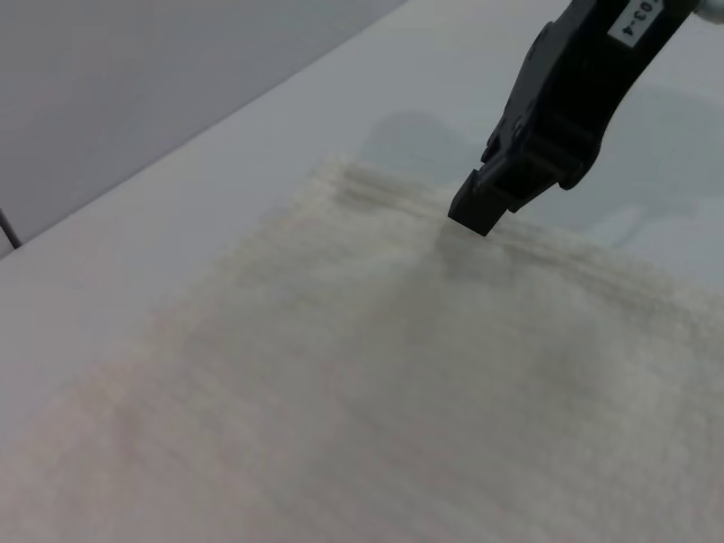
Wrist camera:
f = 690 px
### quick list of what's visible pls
pale cloth, black gripper, light surface

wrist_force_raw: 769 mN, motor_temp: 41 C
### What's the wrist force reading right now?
The wrist force reads 769 mN.

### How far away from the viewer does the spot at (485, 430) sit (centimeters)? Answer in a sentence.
The distance from the camera to the spot at (485, 430) comes out to 27.5 centimeters.

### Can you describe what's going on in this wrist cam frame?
A pale, soft-looking cloth is spread over a light, smooth surface, with a hemmed edge running along its far side. A black gripper reaches in from the top right, its tip at that edge. A plain grey area fills the top left corner.

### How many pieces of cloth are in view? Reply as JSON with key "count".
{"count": 1}

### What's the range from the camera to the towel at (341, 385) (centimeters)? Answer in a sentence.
Measured from the camera, the towel at (341, 385) is 29.7 centimeters away.

